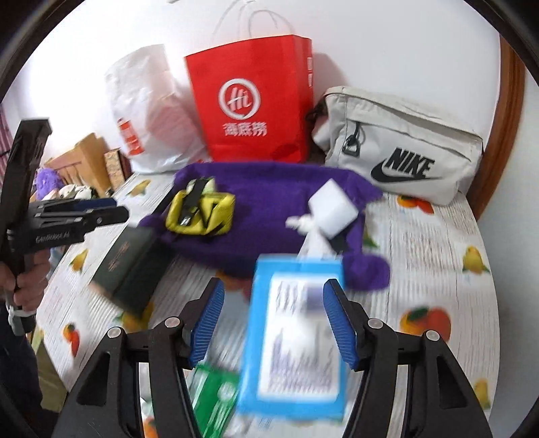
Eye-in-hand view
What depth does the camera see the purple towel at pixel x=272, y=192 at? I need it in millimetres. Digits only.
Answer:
369
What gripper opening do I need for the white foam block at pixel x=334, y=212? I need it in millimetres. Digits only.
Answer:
54
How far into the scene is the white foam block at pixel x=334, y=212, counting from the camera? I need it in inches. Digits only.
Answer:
9.9
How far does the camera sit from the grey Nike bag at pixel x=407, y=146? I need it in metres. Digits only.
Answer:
0.277
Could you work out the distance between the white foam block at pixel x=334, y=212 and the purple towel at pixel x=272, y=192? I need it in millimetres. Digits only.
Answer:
148
